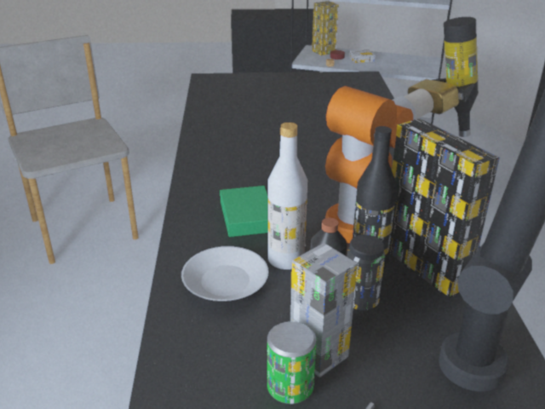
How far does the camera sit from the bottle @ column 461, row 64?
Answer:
Looking through the camera, the bottle @ column 461, row 64 is about 57.2 in away.
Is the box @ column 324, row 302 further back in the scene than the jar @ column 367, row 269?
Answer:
no
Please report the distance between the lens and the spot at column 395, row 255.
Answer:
The distance from the camera to the spot at column 395, row 255 comes out to 49.3 in.
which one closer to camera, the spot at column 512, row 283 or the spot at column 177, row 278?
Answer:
Between the spot at column 512, row 283 and the spot at column 177, row 278, the one more in the foreground is the spot at column 512, row 283.
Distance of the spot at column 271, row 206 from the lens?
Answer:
Along the camera's viewing axis, the spot at column 271, row 206 is 45.8 in out.
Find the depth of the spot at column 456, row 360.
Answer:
The spot at column 456, row 360 sits 38.1 in from the camera.
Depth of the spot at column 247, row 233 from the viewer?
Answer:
The distance between the lens and the spot at column 247, row 233 is 52.1 in.
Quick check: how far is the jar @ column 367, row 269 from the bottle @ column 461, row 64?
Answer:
Straight-line distance, the jar @ column 367, row 269 to the bottle @ column 461, row 64: 26.3 in.
